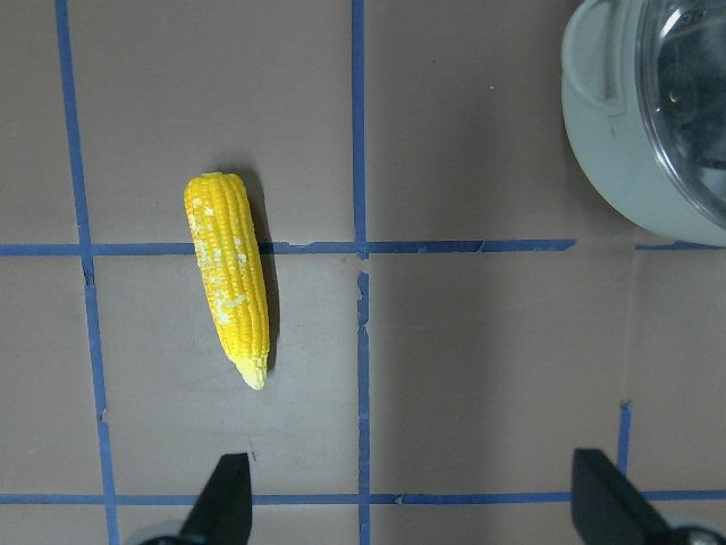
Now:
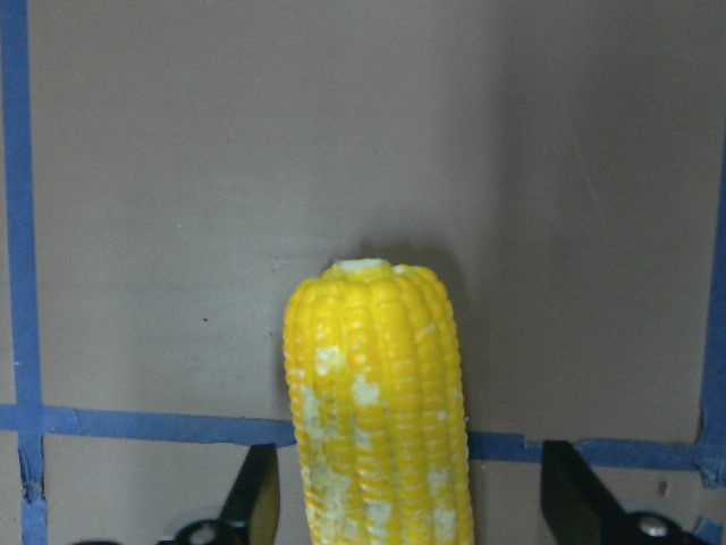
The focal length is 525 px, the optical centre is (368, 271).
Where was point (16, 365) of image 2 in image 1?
[78, 227]
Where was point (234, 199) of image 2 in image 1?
[165, 152]
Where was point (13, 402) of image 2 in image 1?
[78, 243]
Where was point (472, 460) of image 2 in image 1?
[268, 253]
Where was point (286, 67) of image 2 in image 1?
[181, 99]
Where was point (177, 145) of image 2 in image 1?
[140, 132]
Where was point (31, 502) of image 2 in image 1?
[88, 285]
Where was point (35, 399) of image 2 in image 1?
[87, 241]
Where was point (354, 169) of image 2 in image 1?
[212, 138]
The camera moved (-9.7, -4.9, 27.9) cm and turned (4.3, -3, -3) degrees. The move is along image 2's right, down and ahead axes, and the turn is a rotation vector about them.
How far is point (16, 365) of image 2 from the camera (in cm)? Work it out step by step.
In image 1: (78, 227)
Lens distortion: small
Corrected for the turn = (78, 227) rotated by (-4.3, 3, 3) degrees = (116, 253)
Disparity in y = 253 - 365 = -112 px
Pixels from centre = 253 - 271 = -18 px
Depth = (focal length * move down - pixels from centre * move ahead) / disparity = (525 * (-4.9) - (-18) * 27.9) / (-112) = (-2572.5 - (-502.2)) / (-112) = -2070.3 / (-112) = 18.5 cm
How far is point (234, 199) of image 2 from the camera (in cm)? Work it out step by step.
In image 1: (165, 152)
Lens distortion: small
Corrected for the turn = (165, 152) rotated by (-4.3, 3, 3) degrees = (204, 185)
Disparity in x = 204 - 234 = -30 px
Pixels from centre = 204 - 368 = -164 px
Depth = (focal length * move right - pixels from centre * move ahead) / disparity = (525 * (-9.7) - (-164) * 27.9) / (-30) = (-5092.5 - (-4575.6)) / (-30) = -516.9 / (-30) = 17.2 cm
